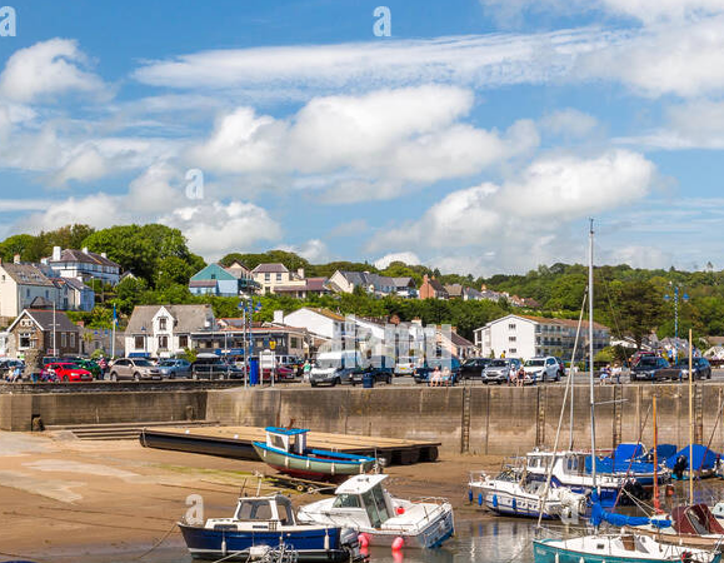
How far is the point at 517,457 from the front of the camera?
203 feet

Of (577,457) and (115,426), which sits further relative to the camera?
(115,426)

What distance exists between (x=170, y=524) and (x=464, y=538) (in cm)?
1147

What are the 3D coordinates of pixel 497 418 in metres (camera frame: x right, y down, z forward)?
(8.09, 8.21, 72.91)

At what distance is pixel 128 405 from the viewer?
7382 centimetres

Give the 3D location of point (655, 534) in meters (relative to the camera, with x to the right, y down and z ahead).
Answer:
(9.52, 8.19, 38.98)

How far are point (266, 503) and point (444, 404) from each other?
1347 inches

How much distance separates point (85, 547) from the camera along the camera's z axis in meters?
42.5

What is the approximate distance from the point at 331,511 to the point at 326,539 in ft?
10.6

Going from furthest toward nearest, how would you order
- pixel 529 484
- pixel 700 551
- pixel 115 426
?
pixel 115 426 > pixel 529 484 > pixel 700 551

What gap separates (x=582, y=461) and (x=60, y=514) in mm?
23699

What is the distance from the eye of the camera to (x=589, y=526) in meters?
45.6

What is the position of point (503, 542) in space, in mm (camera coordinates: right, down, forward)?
(5360, 9879, 45733)

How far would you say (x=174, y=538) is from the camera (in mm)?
44830

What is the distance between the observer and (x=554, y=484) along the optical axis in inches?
2059

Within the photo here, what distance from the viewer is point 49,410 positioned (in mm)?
70562

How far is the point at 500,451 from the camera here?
72.4 m

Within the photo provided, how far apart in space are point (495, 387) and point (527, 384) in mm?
3931

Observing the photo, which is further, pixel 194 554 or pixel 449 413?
pixel 449 413

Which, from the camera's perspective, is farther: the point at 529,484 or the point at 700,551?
the point at 529,484

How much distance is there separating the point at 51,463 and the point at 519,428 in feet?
91.0

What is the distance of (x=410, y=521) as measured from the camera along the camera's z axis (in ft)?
141

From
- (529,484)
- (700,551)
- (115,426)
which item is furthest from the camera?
(115,426)
